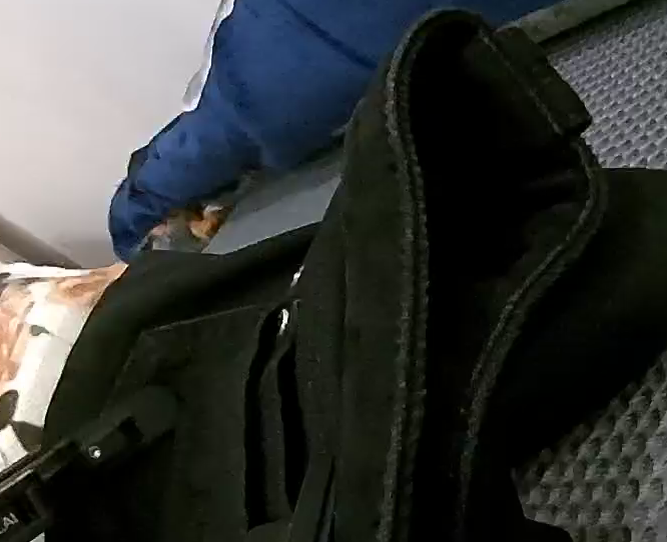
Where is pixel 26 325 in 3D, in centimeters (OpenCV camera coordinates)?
(-36.6, 5.8, 66.8)

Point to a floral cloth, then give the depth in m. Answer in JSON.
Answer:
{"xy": [10, 337], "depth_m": 0.674}

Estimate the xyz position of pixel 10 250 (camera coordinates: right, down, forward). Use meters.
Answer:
(-0.573, -0.044, 0.989)

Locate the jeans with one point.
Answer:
(461,237)

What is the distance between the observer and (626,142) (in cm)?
20.8

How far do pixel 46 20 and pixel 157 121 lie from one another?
17.5 centimetres

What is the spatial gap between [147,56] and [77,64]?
0.106 m

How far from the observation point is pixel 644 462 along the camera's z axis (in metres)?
0.136

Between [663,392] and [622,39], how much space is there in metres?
0.176

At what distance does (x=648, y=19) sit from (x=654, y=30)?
0.037ft

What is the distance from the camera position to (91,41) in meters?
0.579

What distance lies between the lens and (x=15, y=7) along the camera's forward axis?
22.18 inches

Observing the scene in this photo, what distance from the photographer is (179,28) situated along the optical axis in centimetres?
53.0

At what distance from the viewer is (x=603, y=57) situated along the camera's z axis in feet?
0.812

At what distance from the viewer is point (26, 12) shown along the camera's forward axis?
566mm

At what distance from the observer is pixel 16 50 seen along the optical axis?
0.623 meters
